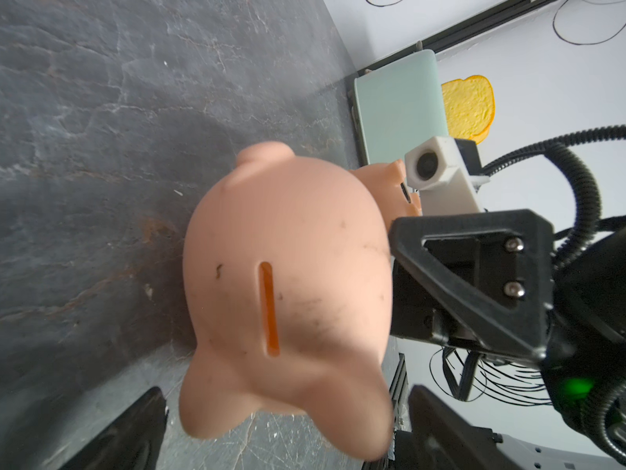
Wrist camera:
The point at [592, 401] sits 193 millimeters from the camera.
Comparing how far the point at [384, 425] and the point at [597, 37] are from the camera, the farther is the point at [597, 37].
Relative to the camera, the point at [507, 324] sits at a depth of 120 millimeters.
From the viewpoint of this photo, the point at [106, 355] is 97 millimeters away.
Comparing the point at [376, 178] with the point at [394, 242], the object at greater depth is the point at [376, 178].
